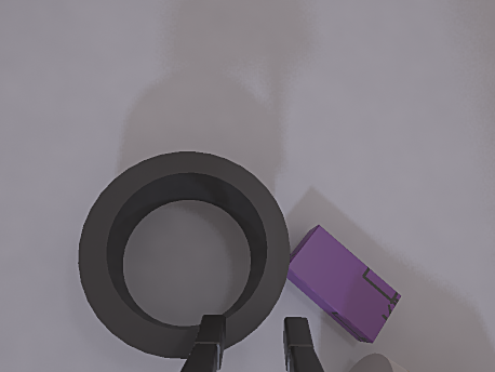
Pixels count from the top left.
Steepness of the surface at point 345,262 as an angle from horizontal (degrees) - 0 deg
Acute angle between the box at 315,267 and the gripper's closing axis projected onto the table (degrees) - 38 deg
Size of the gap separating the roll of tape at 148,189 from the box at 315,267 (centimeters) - 0.6 cm
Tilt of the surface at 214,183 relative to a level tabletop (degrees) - 90 deg
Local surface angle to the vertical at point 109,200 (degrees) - 90 deg
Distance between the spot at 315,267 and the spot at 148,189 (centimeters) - 10.4 cm
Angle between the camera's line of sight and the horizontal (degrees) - 68 deg
